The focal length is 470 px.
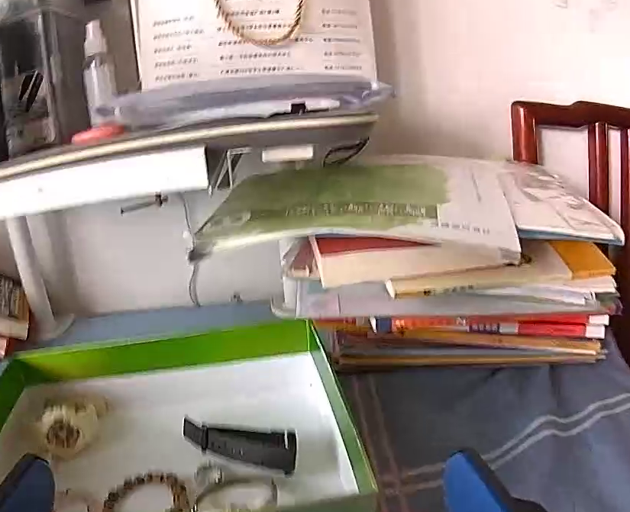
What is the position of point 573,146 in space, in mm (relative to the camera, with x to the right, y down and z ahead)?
(397, -178, 629)

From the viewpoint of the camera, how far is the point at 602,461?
29.3 centimetres

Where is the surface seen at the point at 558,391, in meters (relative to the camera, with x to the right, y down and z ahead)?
(0.226, 0.114, 0.375)

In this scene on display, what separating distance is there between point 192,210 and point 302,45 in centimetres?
27.3

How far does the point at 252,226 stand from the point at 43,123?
0.252m

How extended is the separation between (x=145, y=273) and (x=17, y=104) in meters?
0.307

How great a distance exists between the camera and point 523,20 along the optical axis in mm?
568

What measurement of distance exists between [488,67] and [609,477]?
0.522 meters

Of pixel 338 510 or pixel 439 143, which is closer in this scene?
pixel 338 510

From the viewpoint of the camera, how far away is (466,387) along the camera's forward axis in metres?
0.393

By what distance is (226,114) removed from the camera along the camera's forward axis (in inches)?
13.36

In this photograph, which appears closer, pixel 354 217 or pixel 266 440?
pixel 266 440

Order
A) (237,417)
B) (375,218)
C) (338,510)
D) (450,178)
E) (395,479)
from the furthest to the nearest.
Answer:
(450,178)
(237,417)
(375,218)
(395,479)
(338,510)

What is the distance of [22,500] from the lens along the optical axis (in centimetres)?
7.5

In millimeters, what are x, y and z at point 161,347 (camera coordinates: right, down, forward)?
(-130, 77, 379)

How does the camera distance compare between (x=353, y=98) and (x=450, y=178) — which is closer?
(x=353, y=98)

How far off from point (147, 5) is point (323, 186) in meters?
0.266

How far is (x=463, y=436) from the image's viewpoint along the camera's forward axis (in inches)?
13.40

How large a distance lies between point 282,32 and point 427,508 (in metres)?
0.436

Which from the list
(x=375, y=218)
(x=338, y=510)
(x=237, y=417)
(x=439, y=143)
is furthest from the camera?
(x=439, y=143)

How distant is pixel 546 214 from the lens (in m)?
0.369

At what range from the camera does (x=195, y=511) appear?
0.280m

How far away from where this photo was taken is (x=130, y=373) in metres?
0.382
